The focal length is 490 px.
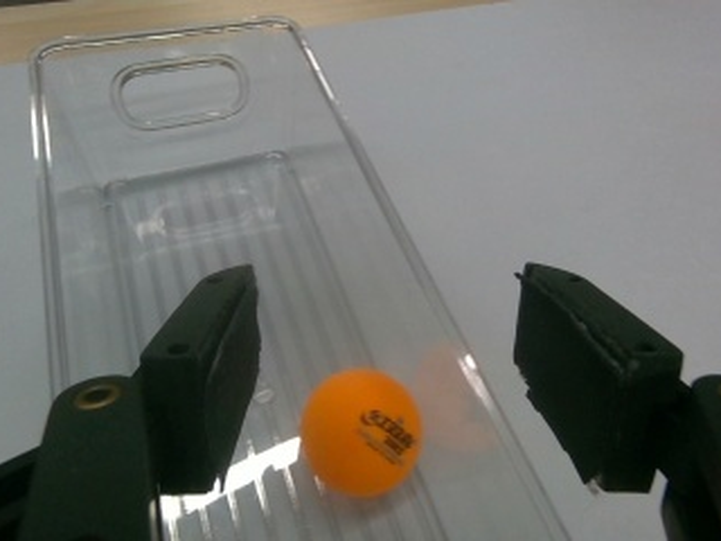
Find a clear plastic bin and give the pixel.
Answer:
[190,147]

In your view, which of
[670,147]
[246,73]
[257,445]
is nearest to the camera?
[257,445]

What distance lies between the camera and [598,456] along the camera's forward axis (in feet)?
0.247

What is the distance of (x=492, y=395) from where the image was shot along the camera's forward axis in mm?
201

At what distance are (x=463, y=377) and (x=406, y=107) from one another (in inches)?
6.47

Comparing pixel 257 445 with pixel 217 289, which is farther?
pixel 257 445

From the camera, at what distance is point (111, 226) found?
0.218 m

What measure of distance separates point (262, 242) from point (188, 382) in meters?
0.162

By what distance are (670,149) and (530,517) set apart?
23.8 centimetres

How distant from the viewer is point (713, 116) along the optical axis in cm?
32.4

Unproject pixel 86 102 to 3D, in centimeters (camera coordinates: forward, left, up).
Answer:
(19.5, 11.2, 6.9)

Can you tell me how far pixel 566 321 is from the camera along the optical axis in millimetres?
82

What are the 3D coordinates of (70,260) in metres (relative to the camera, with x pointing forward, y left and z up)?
(0.206, 0.126, 0.004)

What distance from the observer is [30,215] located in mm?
217

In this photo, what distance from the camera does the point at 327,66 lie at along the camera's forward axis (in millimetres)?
298

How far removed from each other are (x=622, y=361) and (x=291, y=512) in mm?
137

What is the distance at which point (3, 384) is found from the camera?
17.9 cm

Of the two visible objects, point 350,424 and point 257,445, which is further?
point 257,445
